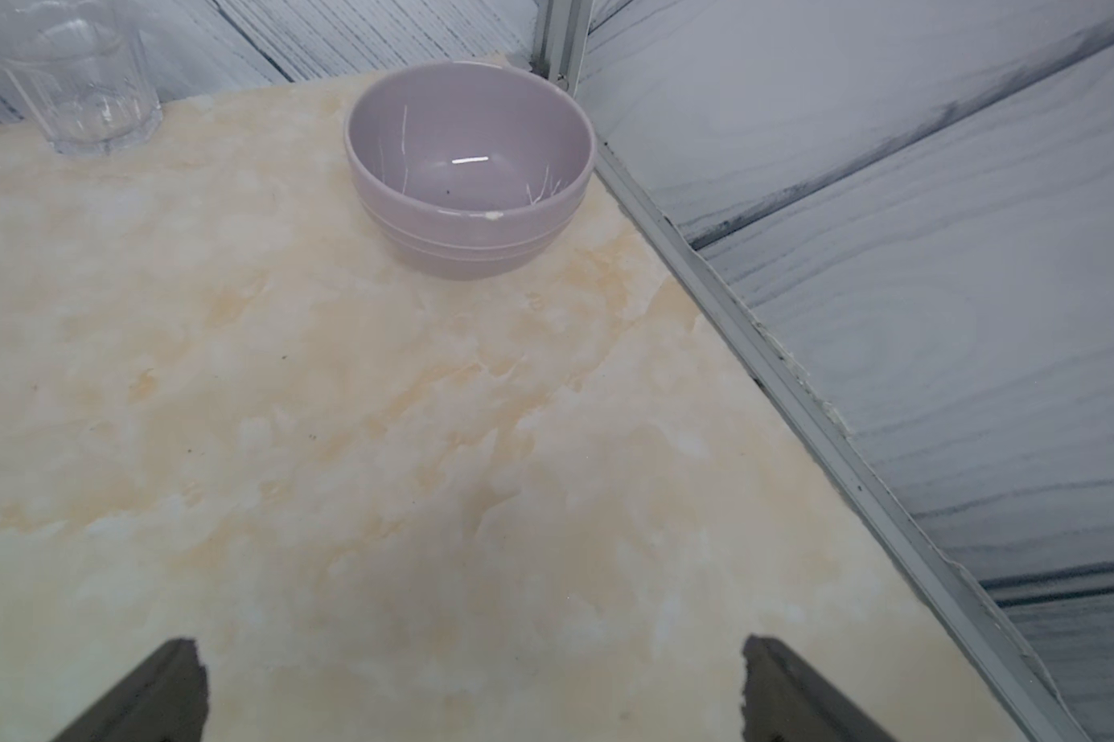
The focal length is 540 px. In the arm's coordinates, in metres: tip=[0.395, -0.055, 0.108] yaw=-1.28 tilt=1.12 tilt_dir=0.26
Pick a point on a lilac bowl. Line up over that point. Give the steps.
Lilac bowl: pixel (469, 162)
Where the gripper would land: (459, 698)
Offset right in the image: about -0.004 m
Offset up in the image: about 0.236 m
Image right, in the arm's axes = (cos(yaw), sin(yaw)) = (cos(-1.28), sin(-1.28)) = (0.287, -0.958)
Image up, in the arm's axes = (-sin(yaw), cos(yaw)) = (0.958, 0.287)
Move = offset right * image right + offset up * image up = -0.004 * (0.287, -0.958) + 0.236 * (0.958, 0.287) = (0.225, 0.072) m
New position = tip + move = (0.395, -0.055) + (0.225, 0.072) = (0.620, 0.017) m
Length of the move = sqrt(0.225^2 + 0.072^2) = 0.236 m
Already lined up (within 0.02 m)? 0.236 >= 0.02, so no
